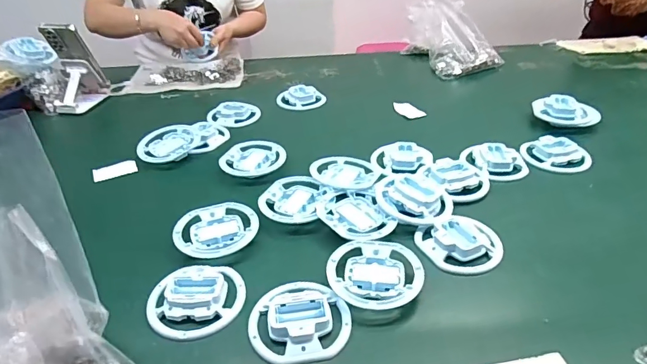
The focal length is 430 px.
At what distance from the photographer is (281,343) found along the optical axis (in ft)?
1.421

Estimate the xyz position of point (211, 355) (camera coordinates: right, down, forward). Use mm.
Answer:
(-110, 170, 424)

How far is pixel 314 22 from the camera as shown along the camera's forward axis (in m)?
2.196

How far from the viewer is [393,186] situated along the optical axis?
0.613 meters

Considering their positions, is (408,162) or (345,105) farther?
(345,105)

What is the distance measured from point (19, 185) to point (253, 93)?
704mm

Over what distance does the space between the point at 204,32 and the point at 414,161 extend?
0.844 metres

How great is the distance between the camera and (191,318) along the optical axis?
46.8 cm

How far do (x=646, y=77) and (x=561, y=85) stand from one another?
0.745 feet

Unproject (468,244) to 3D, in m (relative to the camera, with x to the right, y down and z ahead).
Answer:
(0.180, 0.078, 0.539)

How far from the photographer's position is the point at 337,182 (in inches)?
25.35

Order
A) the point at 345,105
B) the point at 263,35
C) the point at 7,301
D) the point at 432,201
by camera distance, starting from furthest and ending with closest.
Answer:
the point at 263,35 > the point at 345,105 > the point at 432,201 > the point at 7,301

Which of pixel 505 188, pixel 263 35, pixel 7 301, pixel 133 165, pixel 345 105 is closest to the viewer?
pixel 7 301

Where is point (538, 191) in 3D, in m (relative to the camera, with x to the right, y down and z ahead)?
(0.327, 0.014, 0.658)

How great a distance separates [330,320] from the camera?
1.473 feet

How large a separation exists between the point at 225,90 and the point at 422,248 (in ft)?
2.289

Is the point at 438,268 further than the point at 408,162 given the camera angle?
No

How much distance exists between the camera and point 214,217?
1.971 ft

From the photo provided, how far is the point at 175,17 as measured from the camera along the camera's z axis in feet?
3.746

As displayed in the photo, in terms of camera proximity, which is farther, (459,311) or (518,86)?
(518,86)

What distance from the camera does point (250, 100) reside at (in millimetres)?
973

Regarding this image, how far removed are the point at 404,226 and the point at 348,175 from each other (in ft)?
0.427

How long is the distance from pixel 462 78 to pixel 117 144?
85.8cm
